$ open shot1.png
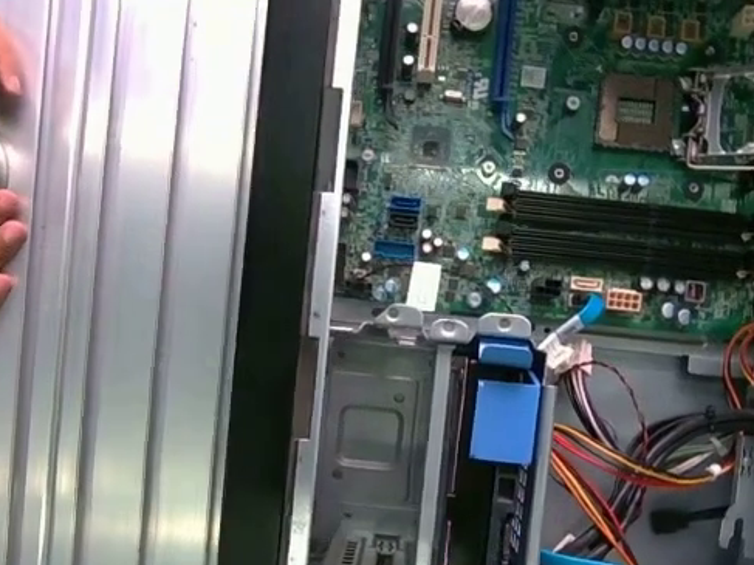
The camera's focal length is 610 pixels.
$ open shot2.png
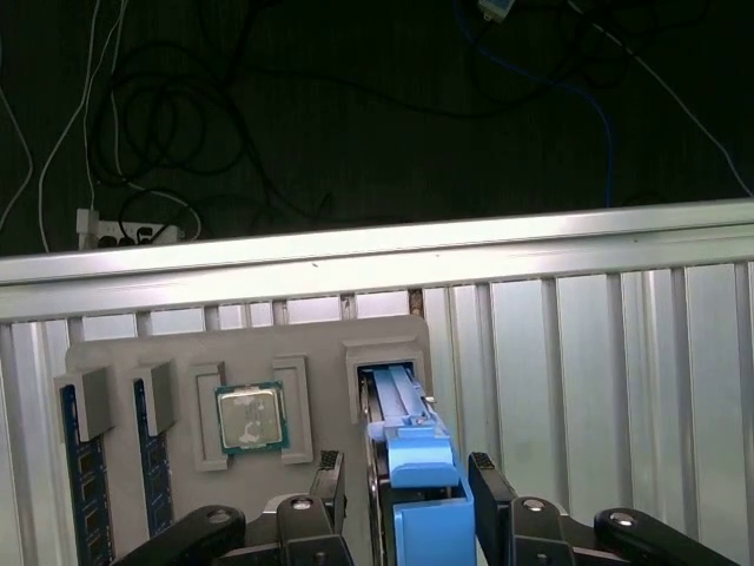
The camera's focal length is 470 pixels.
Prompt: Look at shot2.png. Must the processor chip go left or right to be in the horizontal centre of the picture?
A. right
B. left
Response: A. right

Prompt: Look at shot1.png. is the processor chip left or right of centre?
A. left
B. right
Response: B. right

